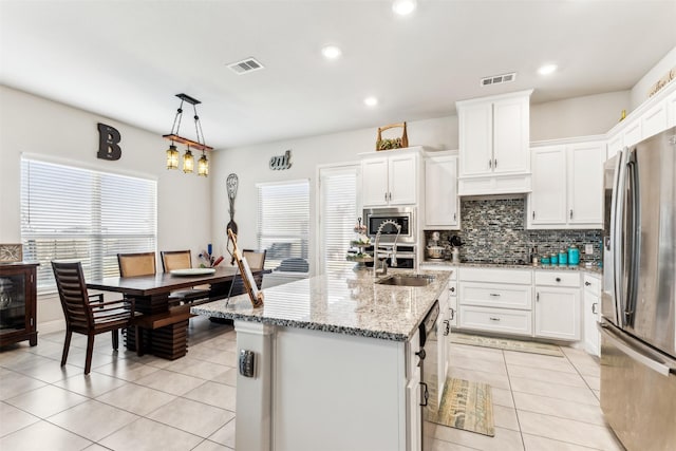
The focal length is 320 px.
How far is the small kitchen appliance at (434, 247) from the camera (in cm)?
436.7
